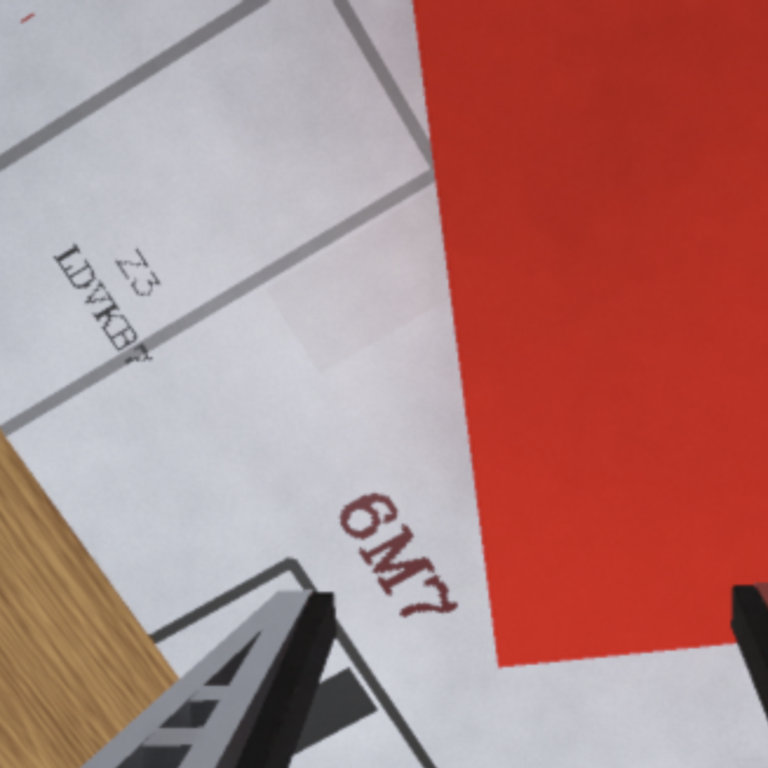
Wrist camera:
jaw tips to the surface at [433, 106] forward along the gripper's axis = 11.3 cm
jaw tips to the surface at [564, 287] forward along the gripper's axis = 11.3 cm
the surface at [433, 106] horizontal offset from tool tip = Left 1.8 cm
